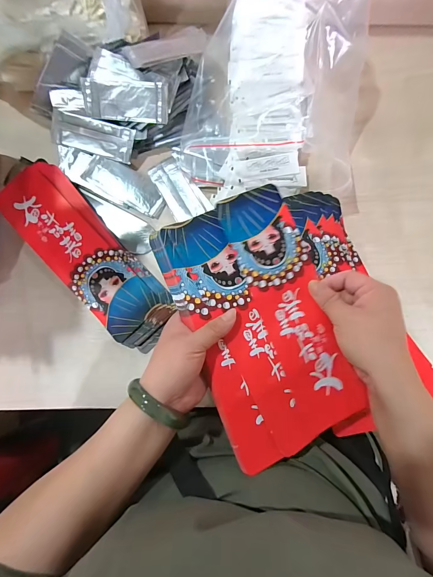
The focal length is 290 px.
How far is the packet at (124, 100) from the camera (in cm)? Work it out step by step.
Edges: (83, 98), (167, 103)
True size ≈ 12.1 cm
Size in pixels = sqrt((167 - 83)^2 + (103 - 98)^2) = 84 px
Distance from the camera = focal length * true size / size in pixels = 290 * 12.1 / 84 = 41.8 cm
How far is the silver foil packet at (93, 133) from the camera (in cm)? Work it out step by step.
Edges: (51, 124), (133, 147)
True size ≈ 12.5 cm
Size in pixels = sqrt((133 - 51)^2 + (147 - 124)^2) = 85 px
Distance from the camera = focal length * true size / size in pixels = 290 * 12.5 / 85 = 42.6 cm
